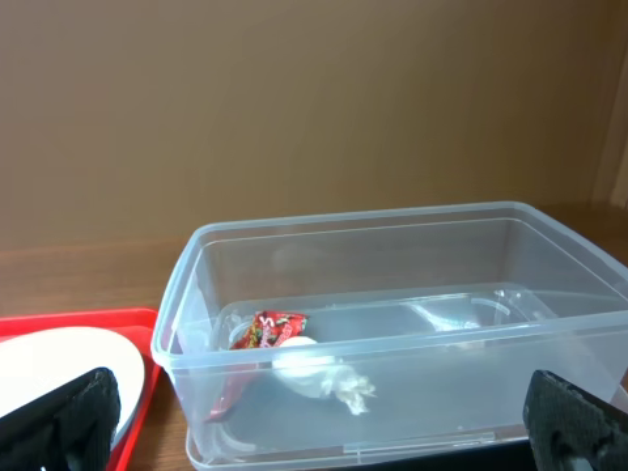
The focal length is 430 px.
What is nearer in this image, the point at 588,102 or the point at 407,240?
the point at 407,240

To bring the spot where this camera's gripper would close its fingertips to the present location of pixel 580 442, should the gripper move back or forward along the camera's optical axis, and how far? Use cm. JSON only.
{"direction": "back", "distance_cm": 2.0}

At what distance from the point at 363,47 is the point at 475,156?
0.226 metres

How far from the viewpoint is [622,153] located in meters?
0.634

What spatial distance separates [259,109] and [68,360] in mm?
360

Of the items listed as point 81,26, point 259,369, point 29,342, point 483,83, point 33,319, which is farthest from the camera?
point 483,83

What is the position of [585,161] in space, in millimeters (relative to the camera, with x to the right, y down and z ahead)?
(415, -113, 634)

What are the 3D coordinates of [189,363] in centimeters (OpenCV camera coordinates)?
(-6.8, 6.9, 23.2)

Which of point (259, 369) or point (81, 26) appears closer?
point (259, 369)

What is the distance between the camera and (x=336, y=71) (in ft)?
1.785

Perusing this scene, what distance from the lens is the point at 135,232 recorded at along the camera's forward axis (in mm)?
611

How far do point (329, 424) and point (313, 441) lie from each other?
0.062ft

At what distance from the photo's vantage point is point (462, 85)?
56.8 cm

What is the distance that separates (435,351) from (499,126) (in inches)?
18.24

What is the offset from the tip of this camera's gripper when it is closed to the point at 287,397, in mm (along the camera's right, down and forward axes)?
(-17, 61, 157)

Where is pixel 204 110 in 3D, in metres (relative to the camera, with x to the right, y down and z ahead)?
(-0.140, -0.161, 0.549)

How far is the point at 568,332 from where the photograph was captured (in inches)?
9.55

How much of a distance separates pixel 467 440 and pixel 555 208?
495 millimetres

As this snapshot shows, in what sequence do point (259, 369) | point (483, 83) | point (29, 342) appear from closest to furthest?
point (259, 369), point (29, 342), point (483, 83)

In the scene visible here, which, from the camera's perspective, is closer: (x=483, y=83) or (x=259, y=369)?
(x=259, y=369)

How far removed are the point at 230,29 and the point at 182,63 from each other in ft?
0.239

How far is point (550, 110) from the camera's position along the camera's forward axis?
0.594m

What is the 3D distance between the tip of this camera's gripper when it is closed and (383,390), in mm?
175

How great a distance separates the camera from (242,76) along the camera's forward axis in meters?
0.536

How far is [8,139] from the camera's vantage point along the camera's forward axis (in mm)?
540

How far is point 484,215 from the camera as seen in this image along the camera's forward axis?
0.399 m

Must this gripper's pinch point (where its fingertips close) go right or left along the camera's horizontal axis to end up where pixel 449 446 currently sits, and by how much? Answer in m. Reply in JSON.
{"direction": "right", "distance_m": 0.086}
